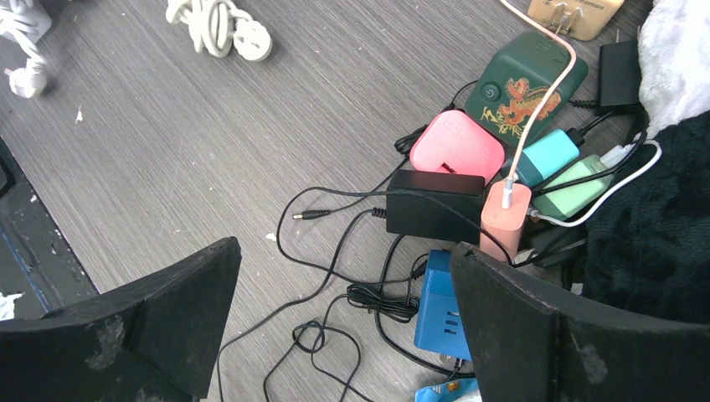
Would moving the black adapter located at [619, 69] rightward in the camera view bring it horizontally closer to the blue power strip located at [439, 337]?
no
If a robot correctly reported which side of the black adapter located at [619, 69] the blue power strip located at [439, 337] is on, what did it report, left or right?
left
